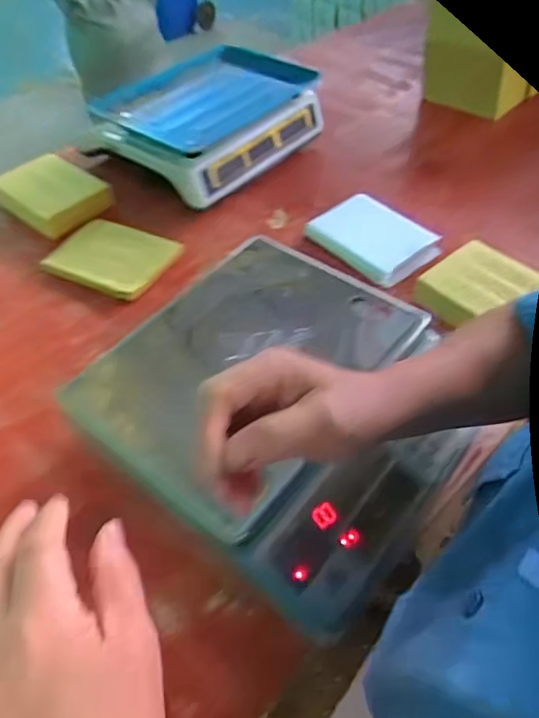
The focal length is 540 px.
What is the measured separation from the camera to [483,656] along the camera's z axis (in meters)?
0.253

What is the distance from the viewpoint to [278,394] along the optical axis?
0.301 metres

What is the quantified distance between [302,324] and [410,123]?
775 millimetres

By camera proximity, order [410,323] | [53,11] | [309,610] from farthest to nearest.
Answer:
[53,11] > [410,323] > [309,610]

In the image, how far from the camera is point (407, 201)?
2.975ft

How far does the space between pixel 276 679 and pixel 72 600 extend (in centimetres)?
26.7

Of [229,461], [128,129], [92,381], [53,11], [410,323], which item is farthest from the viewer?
[53,11]

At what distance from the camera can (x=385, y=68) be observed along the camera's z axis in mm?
1347

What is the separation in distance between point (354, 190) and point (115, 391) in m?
0.596

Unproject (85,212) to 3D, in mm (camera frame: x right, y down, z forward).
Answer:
(-287, -228, 847)

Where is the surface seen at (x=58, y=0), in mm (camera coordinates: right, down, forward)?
(-899, -1530, 2314)

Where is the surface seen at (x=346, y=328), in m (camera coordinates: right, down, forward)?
(0.077, -0.031, 0.544)

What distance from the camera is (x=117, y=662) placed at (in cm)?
23.4

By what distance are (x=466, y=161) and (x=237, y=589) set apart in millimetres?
915

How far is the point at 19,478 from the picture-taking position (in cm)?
56.3

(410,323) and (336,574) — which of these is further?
(410,323)

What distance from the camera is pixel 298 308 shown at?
0.566 m

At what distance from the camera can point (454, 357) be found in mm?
394

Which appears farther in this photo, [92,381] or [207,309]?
[207,309]

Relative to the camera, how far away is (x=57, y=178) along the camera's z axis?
0.843m

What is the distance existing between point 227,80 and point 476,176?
0.495 m

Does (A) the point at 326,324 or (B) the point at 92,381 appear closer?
(B) the point at 92,381

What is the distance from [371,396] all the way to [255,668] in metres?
0.267
